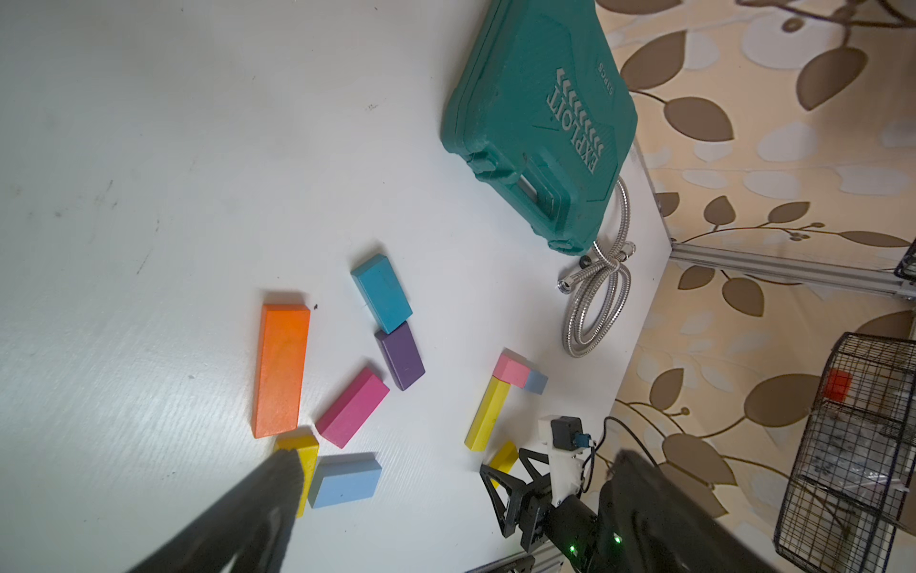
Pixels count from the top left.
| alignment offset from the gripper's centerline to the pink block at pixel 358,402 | Left by 86 millimetres; down by 121 millimetres. |
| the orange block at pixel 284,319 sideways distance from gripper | Left by 119 millimetres. |
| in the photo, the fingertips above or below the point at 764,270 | Below. |
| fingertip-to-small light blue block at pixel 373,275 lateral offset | Left by 68 millimetres. |
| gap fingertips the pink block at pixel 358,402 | 205 millimetres. |
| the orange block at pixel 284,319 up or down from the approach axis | Down. |
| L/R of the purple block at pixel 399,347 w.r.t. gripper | Left. |
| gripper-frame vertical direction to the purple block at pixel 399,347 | Down. |
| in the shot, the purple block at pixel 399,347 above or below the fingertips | Above. |
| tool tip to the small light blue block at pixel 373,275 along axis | 173 millimetres. |
